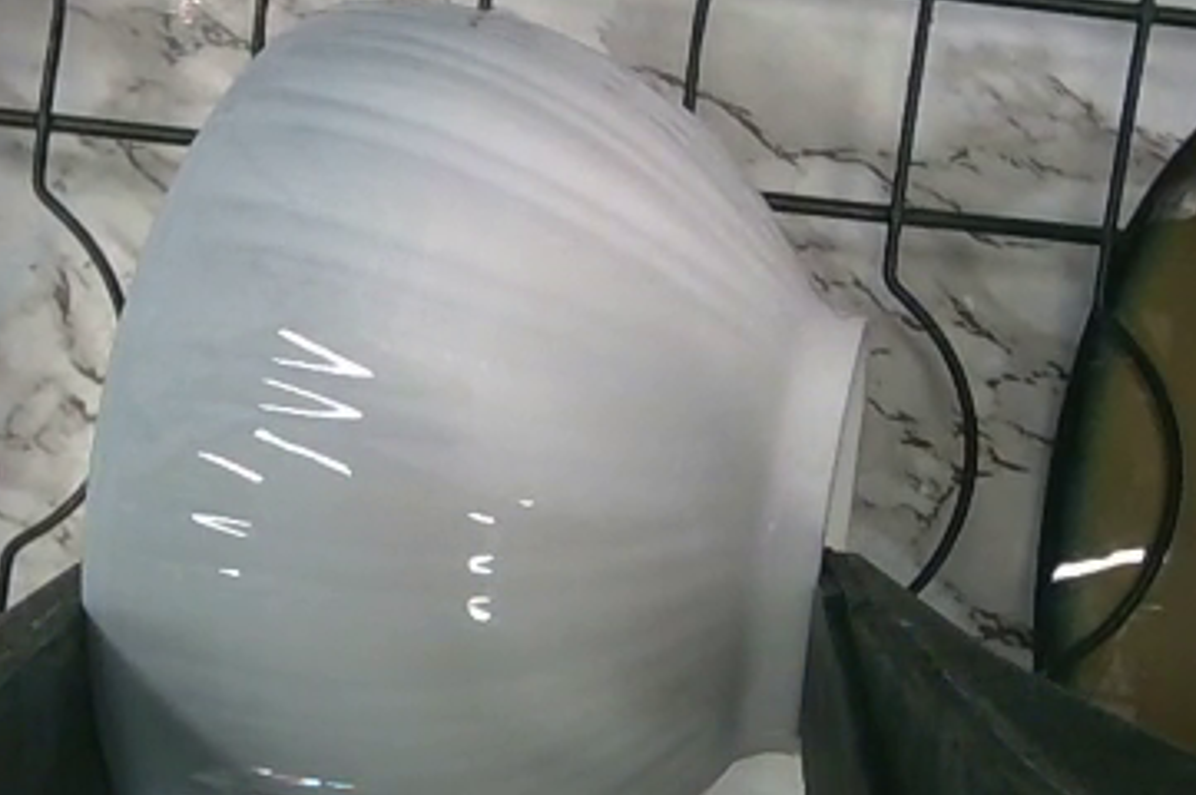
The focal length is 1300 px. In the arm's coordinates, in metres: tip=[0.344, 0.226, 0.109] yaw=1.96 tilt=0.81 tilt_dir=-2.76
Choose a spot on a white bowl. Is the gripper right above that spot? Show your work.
White bowl: pixel (482, 419)
Going straight down, the gripper lands at: (489, 583)
Offset right in the picture: about 0.001 m
Offset up in the picture: about 0.020 m
Picture right, in the arm's axes = (cos(yaw), sin(yaw)) = (cos(1.96), sin(1.96)) = (-0.379, 0.925)
Picture up, in the arm's axes = (-sin(yaw), cos(yaw)) = (-0.925, -0.379)
Move = offset right * picture right + offset up * picture up = 0.001 * (-0.379, 0.925) + 0.020 * (-0.925, -0.379) = (-0.019, -0.007) m
Target = tip + move = (0.344, 0.226) + (-0.019, -0.007) = (0.325, 0.219) m
Length of the move = sqrt((-0.019)^2 + (-0.007)^2) = 0.02025 m
Lined up (within 0.02 m)? 0.02025 >= 0.02, so no
